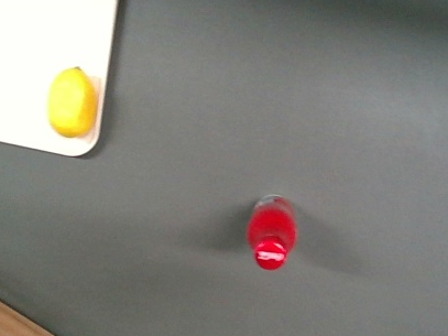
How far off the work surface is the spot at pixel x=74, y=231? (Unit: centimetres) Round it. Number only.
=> 0
